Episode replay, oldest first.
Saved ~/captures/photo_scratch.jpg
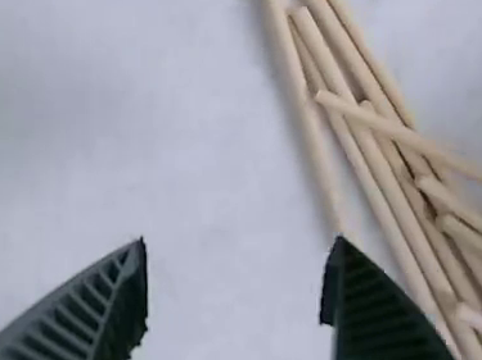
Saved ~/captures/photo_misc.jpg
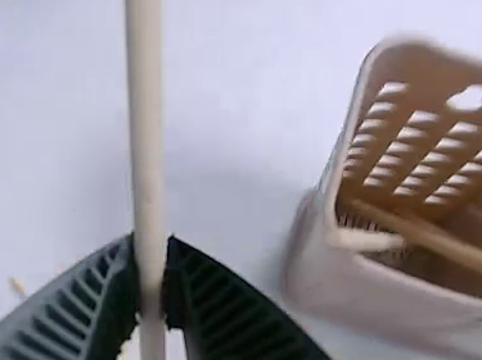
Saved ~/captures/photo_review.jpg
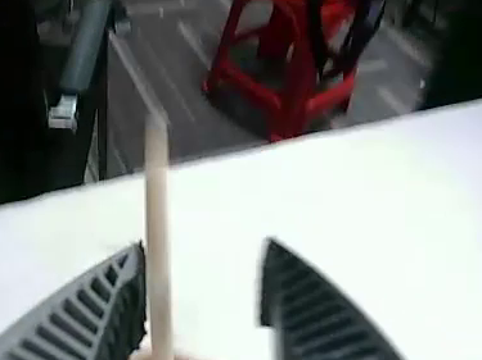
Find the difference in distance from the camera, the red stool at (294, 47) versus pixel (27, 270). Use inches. 37.0 inches
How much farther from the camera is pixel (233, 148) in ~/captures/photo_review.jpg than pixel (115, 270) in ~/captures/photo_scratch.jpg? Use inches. 50.0 inches
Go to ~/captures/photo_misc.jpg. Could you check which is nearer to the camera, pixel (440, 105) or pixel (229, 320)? pixel (229, 320)
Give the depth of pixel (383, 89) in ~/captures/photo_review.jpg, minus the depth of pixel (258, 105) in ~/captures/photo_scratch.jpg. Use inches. 58.4 inches
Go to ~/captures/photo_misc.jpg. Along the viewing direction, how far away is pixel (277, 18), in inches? 14.2 inches
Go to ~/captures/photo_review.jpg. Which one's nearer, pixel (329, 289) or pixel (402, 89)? pixel (329, 289)
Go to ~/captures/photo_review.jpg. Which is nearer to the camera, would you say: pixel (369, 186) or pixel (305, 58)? pixel (369, 186)
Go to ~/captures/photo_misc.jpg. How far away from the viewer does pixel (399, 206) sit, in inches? 12.2 inches
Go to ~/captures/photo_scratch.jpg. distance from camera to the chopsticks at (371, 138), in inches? 8.2 inches
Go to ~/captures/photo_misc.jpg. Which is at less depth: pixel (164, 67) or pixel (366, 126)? pixel (366, 126)
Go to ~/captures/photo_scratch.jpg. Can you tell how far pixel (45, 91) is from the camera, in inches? 8.0 inches
